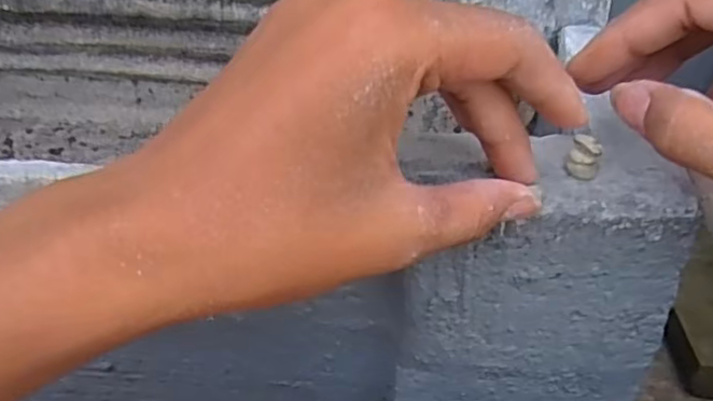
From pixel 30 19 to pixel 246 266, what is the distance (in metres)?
0.310

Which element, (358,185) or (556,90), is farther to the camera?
(556,90)

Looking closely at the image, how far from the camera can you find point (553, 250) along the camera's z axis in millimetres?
224

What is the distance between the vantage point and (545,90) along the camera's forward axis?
181 mm

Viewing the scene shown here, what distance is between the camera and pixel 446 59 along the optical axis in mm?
155

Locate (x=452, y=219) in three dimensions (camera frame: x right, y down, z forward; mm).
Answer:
(27, 5, 181)

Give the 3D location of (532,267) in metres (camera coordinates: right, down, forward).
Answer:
(0.063, 0.024, 0.229)

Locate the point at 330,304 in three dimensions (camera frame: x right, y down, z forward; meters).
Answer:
(-0.011, 0.044, 0.272)

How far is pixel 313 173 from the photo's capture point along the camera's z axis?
0.502ft

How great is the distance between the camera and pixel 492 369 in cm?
26.0

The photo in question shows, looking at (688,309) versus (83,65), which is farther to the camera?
(688,309)

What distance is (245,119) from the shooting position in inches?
6.04

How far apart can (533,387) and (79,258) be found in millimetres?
194

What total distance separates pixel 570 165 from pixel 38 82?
33.9cm

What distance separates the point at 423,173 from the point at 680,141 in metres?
0.081

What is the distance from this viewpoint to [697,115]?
18.0 centimetres

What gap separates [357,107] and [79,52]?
0.305 metres

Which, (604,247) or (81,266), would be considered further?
(604,247)

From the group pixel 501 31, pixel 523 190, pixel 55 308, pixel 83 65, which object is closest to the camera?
pixel 55 308

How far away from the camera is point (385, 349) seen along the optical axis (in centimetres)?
27.9

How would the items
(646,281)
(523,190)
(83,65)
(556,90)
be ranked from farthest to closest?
(83,65) > (646,281) > (523,190) > (556,90)

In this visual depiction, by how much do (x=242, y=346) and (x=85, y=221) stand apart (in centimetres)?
15.5

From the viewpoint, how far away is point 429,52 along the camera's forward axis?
151 mm
